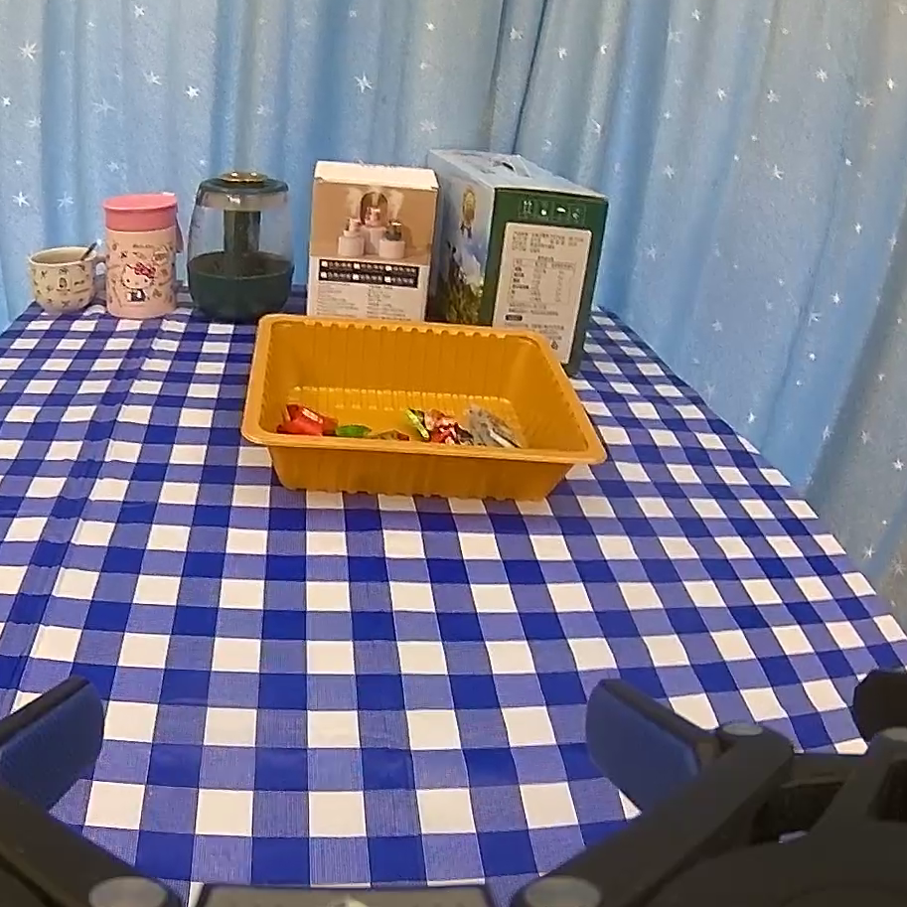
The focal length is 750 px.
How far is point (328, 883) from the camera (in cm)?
31.8
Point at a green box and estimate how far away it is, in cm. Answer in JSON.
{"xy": [517, 249], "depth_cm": 69.5}
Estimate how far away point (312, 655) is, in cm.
44.1
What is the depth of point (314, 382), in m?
0.700
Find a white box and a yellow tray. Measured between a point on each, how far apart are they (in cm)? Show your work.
White box: pixel (374, 219), depth ≈ 75.1 cm
Yellow tray: pixel (357, 371), depth ≈ 69.5 cm
Offset across the image ≈ 17.9 cm
Depth offset = 75.1 − 69.5 = 5.6 cm
Straight-line distance = √(offset across the image² + depth offset²) = √(17.9² + 5.6²) = 18.8 cm
